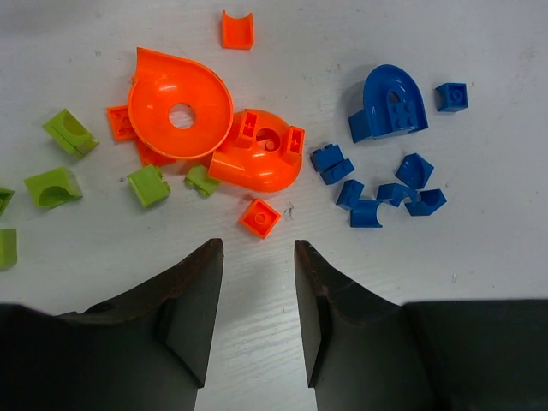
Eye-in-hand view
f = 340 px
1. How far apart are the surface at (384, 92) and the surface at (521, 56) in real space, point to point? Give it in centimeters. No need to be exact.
About 13 centimeters apart.
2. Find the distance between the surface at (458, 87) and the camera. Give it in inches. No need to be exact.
Its depth is about 8 inches.
